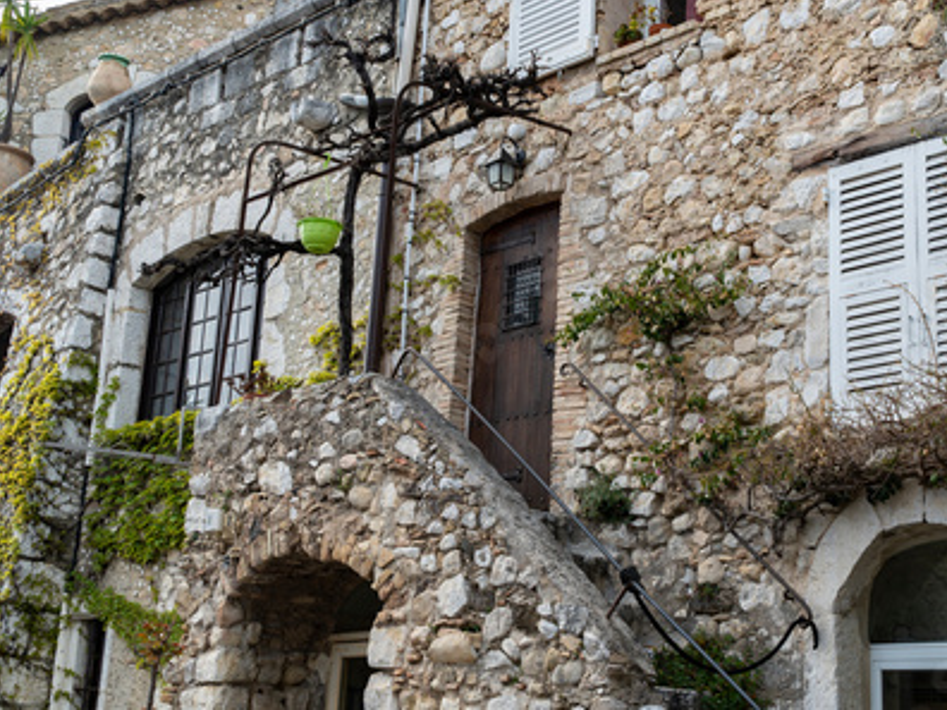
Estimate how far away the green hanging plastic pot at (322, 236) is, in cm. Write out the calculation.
Edges: (297, 231), (342, 231)
Actual size ≈ 28.4 cm
Size in the image = 342 - 297 = 45 px
Focal length ≈ 1320 px
Depth = focal length · actual size / size in the image = 1320 · 28.4 / 45 = 833.1 cm
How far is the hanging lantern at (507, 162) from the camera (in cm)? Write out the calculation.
Edges: (523, 148), (488, 187)
Actual size ≈ 33.9 cm
Size in the image = √((523 - 488)² + (187 - 148)²) = 52 px
Depth = focal length · actual size / size in the image = 1320 · 33.9 / 52 = 860.5 cm
